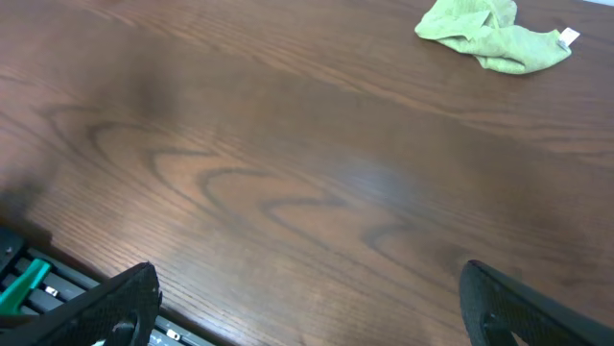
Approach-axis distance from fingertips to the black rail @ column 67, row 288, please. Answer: 194 mm.
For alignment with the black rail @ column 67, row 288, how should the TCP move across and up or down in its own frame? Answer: Left: 275 mm, down: 200 mm.
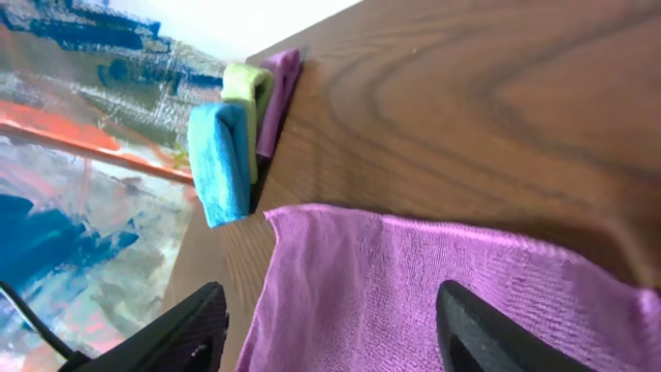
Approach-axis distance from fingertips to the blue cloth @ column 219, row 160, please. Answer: 320 mm.
